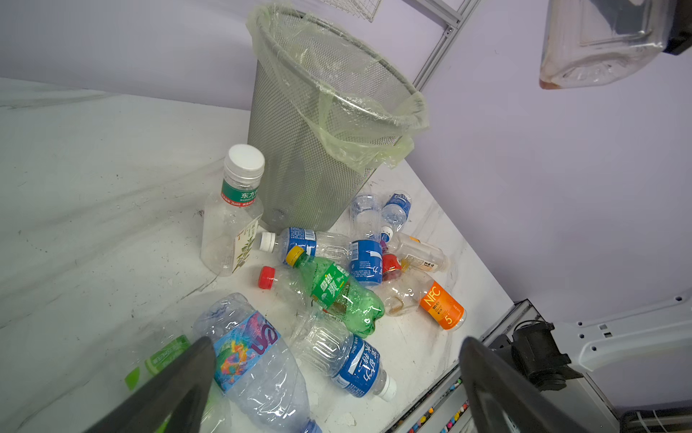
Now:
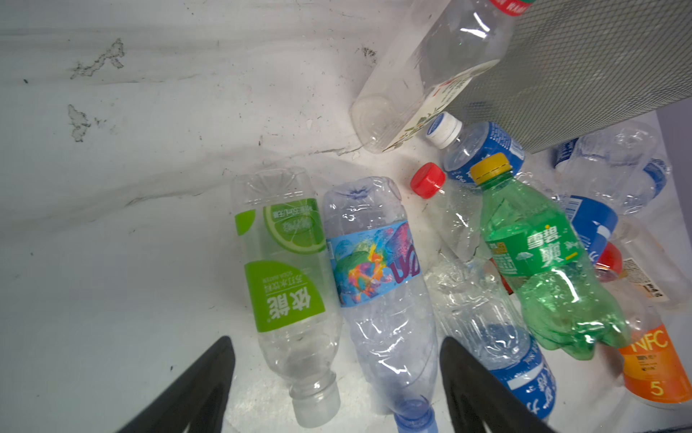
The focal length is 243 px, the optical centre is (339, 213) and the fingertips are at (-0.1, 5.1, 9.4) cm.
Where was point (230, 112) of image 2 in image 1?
[100, 306]
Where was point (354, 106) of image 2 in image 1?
[202, 253]
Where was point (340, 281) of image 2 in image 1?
[217, 377]
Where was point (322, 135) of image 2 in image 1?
[183, 284]
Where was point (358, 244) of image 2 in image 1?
[222, 346]
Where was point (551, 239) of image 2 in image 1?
[330, 281]
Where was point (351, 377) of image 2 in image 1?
out of view
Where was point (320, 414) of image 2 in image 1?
out of view
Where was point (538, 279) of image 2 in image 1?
[341, 302]
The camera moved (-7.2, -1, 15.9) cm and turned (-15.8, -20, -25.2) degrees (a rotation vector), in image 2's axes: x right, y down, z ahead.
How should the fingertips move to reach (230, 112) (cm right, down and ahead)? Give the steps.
Match in image 1: (100, 306)
Lens distortion: small, but non-square pixels can throw off triangulation
Depth by eye ≈ 22.0 cm
Right of the camera ≈ -9.8 cm
Down from the camera ≈ -8.5 cm
From the fingertips = (right, down, depth) − fingertips = (-9.8, -8.5, 22.0) − (-0.1, 5.1, 9.4) = (-9.7, -13.6, 12.6) cm
If I closed now, would that point be between the fingertips? no
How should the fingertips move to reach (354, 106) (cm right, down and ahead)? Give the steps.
Match in image 1: (202, 253)
Lens distortion: small
With the camera's turn undone = (202, 253) rotated by (15.8, 20, 25.2) degrees = (306, 148)
Shift in x = 306 − 354 = -48 px
Pixels from centre = 306 − 339 = -33 px
Depth = (focal length × move right − pixels from centre × move ahead) / shift = (243 × (-7.2) − (-33) × 15.9) / (-48) = (-1749.6 − (-524.7)) / (-48) = -1224.9 / (-48) = 25.5 cm
Right of the camera ≈ 1.5 cm
Down from the camera ≈ -10.4 cm
From the fingertips = (right, down, depth) − fingertips = (1.5, -10.4, 25.5) − (-0.1, 5.1, 9.4) = (1.6, -15.5, 16.1) cm
If I closed now, would that point be between the fingertips? no
